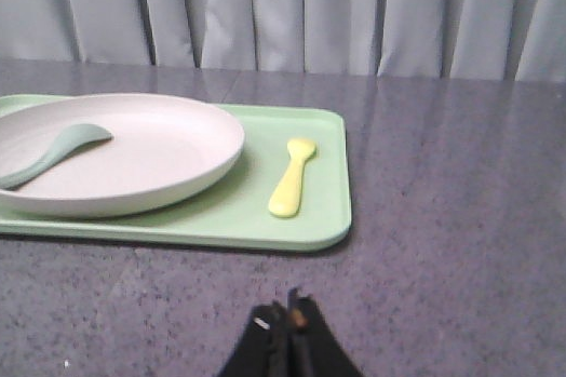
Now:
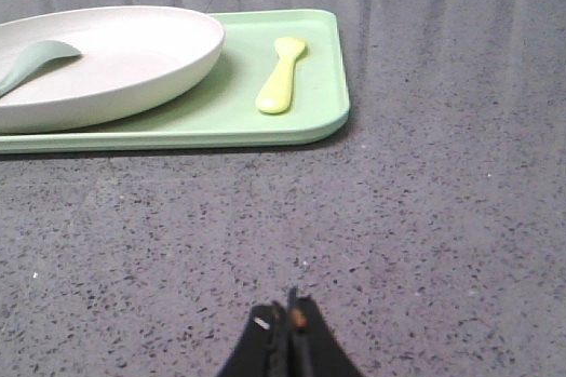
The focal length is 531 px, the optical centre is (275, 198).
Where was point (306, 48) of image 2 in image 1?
[315, 150]
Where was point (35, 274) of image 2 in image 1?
[66, 363]
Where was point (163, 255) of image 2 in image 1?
[180, 354]
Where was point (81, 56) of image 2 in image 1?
[114, 138]
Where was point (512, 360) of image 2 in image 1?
out of view
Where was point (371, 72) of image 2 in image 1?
[372, 181]
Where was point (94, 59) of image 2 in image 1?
[126, 143]
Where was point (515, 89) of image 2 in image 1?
[499, 212]
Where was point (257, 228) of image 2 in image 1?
hidden
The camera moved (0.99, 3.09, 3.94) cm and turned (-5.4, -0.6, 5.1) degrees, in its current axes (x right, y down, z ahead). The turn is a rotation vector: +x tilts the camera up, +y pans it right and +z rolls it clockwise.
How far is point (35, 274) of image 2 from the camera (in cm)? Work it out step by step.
In image 1: (66, 363)
Lens distortion: small
Corrected for the turn = (66, 363) rotated by (5.4, 0.6, -5.1) degrees = (90, 326)
Disparity in x = 90 - 35 = 55 px
Pixels from centre = 90 - 275 = -185 px
Depth = (focal length * move right - pixels from centre * move ahead) / disparity = (531 * 0.99 - (-185) * 3.94) / 55 = (525.69 - (-728.9)) / 55 = 1254.59 / 55 = 22.8 cm
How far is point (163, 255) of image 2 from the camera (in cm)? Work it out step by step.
In image 1: (180, 354)
Lens distortion: small
Corrected for the turn = (180, 354) rotated by (5.4, 0.6, -5.1) degrees = (200, 308)
Disparity in y = 308 - 255 = 53 px
Pixels from centre = 308 - 198 = 110 px
Depth = (focal length * move down - pixels from centre * move ahead) / disparity = (531 * 3.09 - 110 * 3.94) / 53 = (1640.79 - 433.4) / 53 = 1207.39 / 53 = 22.8 cm
